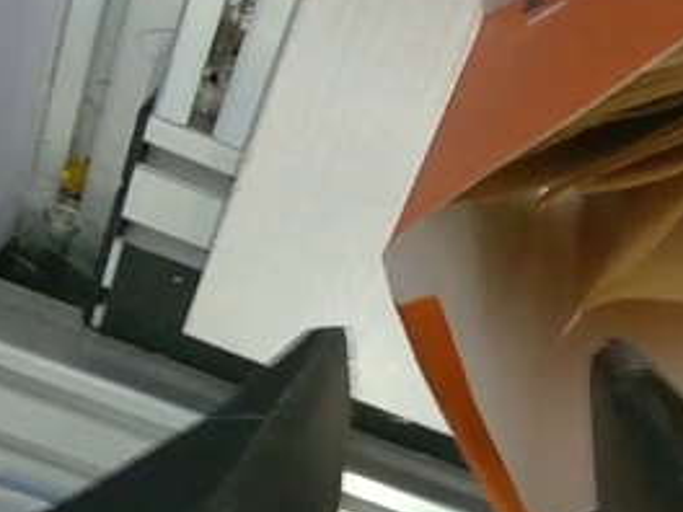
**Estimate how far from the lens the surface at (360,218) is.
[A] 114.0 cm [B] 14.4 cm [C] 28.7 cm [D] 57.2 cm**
[C]

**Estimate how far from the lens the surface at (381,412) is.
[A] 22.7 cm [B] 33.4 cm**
[B]

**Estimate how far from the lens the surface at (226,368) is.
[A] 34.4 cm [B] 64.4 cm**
[A]

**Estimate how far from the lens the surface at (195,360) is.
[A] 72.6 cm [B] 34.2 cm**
[B]

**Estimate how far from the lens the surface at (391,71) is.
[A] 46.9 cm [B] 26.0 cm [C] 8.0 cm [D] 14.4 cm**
[B]

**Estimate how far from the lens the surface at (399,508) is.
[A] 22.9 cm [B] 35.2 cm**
[B]

